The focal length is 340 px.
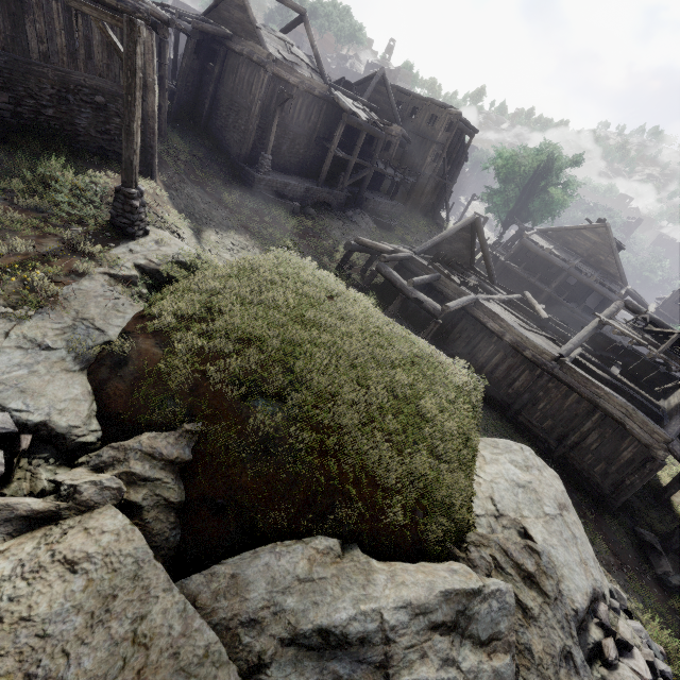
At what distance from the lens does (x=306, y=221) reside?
22.6 m

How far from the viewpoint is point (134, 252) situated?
9211 mm

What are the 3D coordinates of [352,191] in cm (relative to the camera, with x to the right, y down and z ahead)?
(102, -1236, 2836)

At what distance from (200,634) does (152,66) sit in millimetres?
16713

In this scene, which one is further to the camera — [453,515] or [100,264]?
[100,264]

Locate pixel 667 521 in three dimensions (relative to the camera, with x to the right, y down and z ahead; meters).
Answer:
(14.66, 8.10, 15.20)

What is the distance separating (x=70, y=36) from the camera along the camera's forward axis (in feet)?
35.7

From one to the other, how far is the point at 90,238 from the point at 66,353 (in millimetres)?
4067

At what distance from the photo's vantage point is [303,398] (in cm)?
695

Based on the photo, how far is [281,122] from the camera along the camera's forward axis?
2228 centimetres

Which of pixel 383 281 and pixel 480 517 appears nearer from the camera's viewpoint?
pixel 480 517

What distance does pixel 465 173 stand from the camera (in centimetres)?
7475

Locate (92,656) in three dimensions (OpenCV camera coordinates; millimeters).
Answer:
(-2605, 3334, 3586)

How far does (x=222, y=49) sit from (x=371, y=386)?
2535 cm

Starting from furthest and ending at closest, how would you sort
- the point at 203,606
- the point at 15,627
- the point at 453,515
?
the point at 453,515, the point at 203,606, the point at 15,627

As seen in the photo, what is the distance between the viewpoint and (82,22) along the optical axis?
35.7 feet

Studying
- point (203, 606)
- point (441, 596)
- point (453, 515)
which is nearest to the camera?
point (203, 606)

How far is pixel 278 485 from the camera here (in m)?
5.97

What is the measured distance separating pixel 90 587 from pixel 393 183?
3614 cm

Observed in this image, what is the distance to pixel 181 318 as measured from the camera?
296 inches

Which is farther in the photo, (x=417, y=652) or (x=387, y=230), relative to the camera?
(x=387, y=230)

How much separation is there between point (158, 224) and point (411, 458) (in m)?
10.9

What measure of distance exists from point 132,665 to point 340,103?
2720cm
